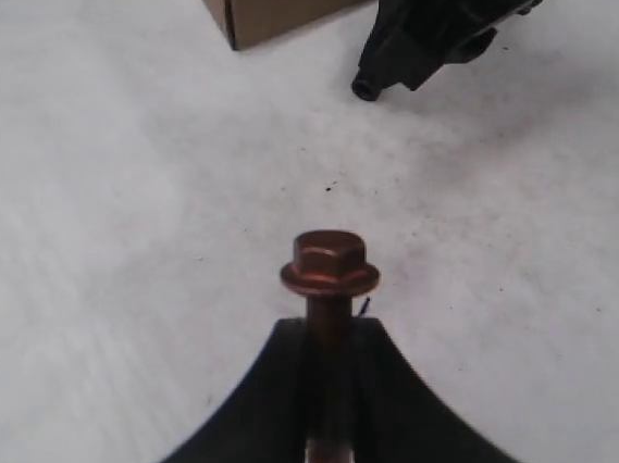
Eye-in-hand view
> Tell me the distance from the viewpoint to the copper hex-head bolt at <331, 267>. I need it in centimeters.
10.2
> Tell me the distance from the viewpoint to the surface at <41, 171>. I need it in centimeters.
29.1
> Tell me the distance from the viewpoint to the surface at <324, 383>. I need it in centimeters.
10.5
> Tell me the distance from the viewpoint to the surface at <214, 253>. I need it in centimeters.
28.3
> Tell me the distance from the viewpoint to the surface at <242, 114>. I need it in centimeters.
31.0
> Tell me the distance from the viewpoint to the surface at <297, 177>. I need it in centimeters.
30.0
